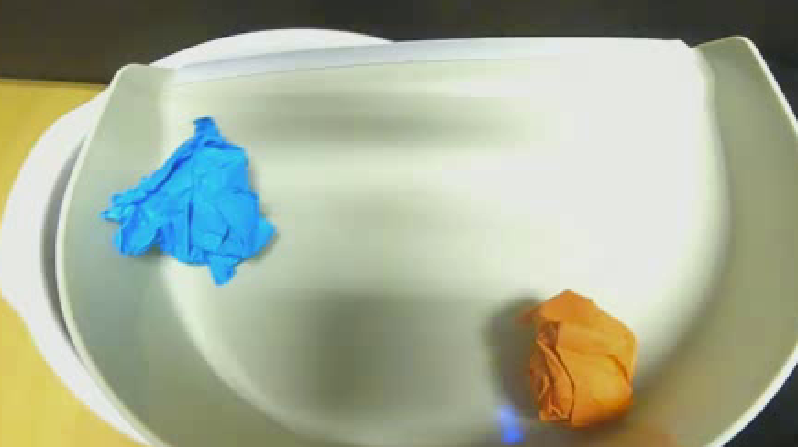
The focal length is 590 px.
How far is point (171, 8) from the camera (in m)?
0.38
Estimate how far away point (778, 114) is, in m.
0.15
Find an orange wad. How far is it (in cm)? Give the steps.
Position in the image: (582, 358)
Edge pixels: (526, 360), (635, 357)
Apparent size = √((635 - 526)² + (360 - 357)²) = 109 px
Physical size ≈ 2.9 cm
Distance = focal length × physical size / apparent size = 590 × 2.9 / 109 = 15.7 cm
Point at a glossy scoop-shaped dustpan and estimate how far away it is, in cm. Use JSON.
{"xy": [736, 288], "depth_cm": 14.9}
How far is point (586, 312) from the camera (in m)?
0.15
